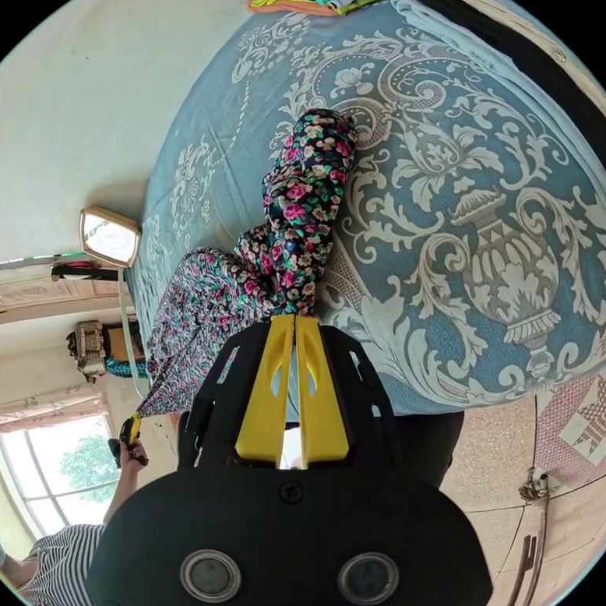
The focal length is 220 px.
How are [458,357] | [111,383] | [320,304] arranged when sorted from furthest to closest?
1. [111,383]
2. [320,304]
3. [458,357]

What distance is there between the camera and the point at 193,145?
457 mm

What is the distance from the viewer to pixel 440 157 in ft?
0.448

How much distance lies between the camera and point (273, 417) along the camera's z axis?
0.214ft

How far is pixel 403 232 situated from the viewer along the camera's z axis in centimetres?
16.4

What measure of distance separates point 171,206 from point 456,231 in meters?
0.712

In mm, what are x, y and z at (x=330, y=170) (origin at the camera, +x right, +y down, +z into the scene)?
(24, -113, 170)

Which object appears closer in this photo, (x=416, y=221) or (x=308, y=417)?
(x=308, y=417)

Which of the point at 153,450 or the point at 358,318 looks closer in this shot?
the point at 358,318

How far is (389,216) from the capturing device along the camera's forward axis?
0.171 metres

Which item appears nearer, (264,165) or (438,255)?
(438,255)

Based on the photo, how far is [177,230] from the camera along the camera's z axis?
532 millimetres

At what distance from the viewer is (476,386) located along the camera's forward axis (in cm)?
12.6

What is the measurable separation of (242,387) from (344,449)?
0.041 m

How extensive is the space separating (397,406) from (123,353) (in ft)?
9.814

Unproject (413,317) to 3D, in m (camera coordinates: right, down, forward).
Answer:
(0.087, 0.010, 0.159)

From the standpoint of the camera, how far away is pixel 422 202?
0.496 feet

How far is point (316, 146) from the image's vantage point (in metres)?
0.166

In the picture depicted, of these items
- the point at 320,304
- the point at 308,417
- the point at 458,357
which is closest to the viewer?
the point at 308,417

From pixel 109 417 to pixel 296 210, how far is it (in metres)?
3.890

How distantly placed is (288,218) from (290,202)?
0.013 meters

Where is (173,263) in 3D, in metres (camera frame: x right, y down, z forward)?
(-0.376, -0.122, 0.568)

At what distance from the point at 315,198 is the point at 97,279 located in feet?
5.713
